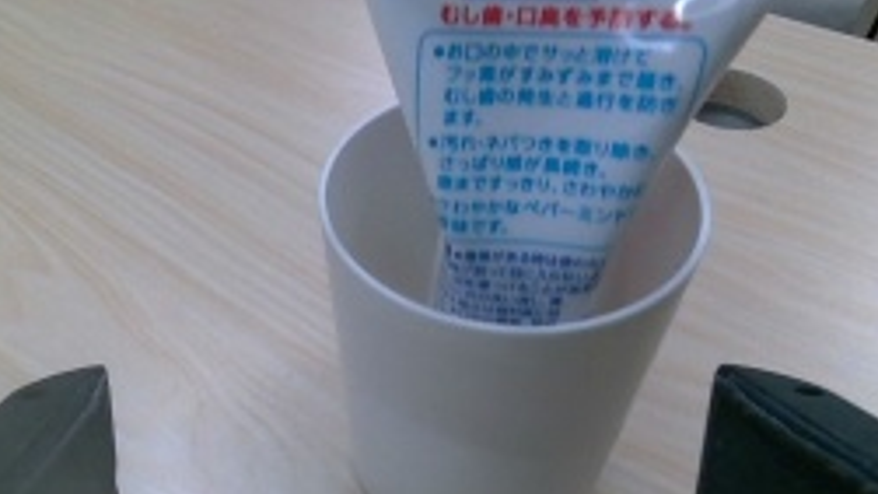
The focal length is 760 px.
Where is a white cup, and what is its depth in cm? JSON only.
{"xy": [508, 362], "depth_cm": 13.4}
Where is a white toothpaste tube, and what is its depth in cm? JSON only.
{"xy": [561, 99], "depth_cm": 11.3}
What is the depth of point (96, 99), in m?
0.362
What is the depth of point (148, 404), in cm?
24.6
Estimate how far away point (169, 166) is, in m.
0.325
